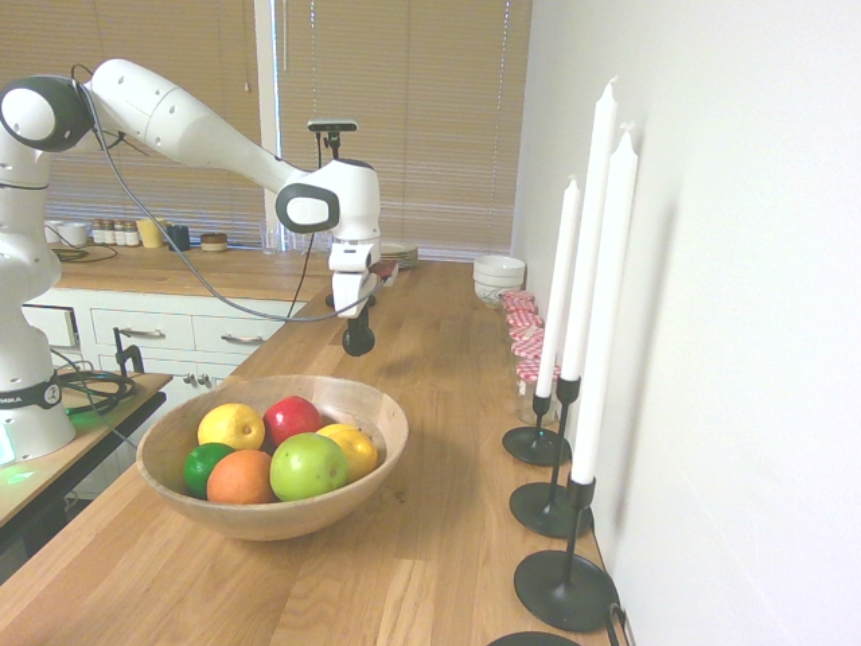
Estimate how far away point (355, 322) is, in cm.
95.6
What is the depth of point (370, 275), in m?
1.004
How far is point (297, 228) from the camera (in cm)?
88.5
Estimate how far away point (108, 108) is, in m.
0.804
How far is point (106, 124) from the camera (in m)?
0.828
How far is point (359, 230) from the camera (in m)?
0.903
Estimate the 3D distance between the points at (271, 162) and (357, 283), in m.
0.294
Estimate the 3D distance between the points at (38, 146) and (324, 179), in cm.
41.3
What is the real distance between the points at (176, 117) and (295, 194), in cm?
20.7
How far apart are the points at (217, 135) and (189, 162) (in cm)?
6.5
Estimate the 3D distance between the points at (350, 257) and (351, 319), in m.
0.125
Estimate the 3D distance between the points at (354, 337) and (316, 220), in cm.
22.5
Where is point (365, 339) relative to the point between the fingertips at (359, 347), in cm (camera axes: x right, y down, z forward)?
0.8, -1.5, 2.0
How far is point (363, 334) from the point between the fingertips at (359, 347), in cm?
3.1
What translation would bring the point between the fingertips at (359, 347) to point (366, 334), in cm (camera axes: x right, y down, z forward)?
1.1, -2.6, 1.5
